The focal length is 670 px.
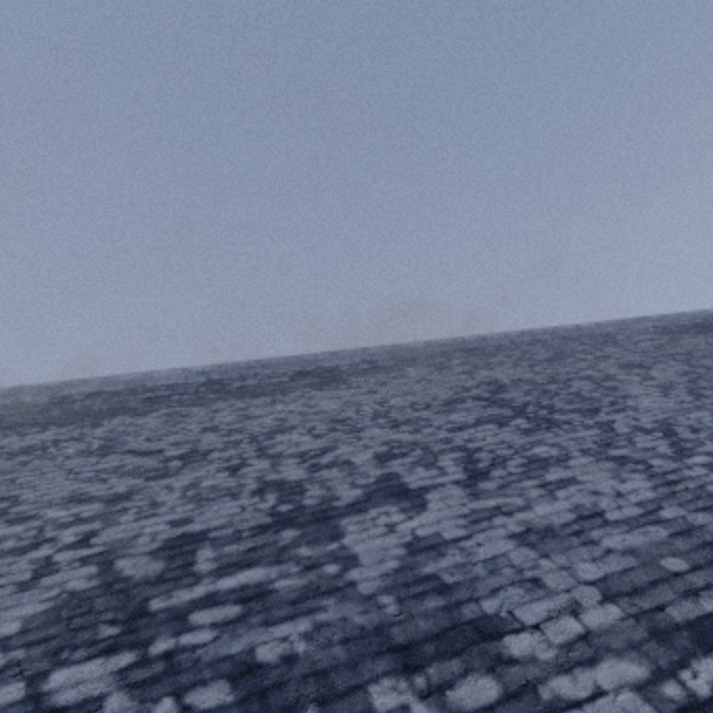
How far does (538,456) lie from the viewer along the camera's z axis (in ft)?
24.3

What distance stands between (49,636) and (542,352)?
29.6 feet

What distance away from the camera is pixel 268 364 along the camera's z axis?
11.3 metres

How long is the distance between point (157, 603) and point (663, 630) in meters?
3.66

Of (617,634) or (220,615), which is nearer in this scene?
(617,634)

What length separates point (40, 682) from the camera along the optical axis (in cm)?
465

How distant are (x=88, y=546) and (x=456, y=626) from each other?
332 centimetres

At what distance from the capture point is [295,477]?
24.1 feet

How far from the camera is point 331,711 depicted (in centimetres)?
417

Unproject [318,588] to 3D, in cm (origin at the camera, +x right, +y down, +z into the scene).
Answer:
(-25, 175, 534)

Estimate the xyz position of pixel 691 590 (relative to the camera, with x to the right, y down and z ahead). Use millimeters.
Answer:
(2581, 1802, 4985)

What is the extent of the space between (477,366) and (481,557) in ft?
19.5

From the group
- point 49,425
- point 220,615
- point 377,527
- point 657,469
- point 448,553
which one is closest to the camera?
point 220,615

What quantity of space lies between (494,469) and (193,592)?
325 centimetres

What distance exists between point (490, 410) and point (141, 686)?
563 centimetres

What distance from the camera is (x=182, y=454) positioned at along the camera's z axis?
821 cm

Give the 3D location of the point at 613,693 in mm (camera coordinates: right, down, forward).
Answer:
(1600, 2069, 4114)

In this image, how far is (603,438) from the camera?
782 cm

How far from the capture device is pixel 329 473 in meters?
7.39

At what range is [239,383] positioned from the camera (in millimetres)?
10797

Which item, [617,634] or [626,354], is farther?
[626,354]

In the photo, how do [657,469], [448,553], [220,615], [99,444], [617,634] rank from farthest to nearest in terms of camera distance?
[99,444] > [657,469] > [448,553] > [220,615] > [617,634]

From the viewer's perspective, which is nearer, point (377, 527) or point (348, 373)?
point (377, 527)
